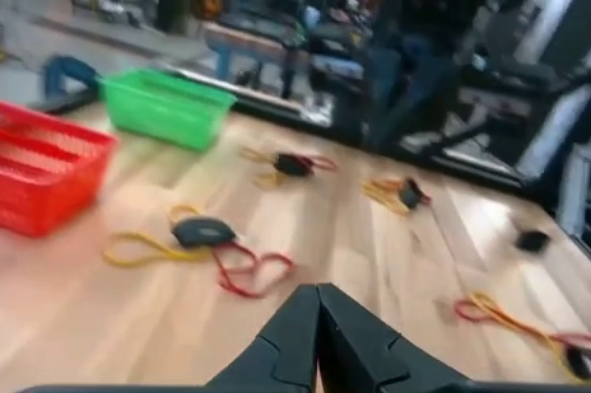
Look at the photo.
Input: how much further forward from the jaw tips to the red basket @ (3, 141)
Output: 288 millimetres
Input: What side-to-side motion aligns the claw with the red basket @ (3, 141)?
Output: 270 millimetres to the left
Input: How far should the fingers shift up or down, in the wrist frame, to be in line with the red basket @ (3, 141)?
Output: 5 millimetres up
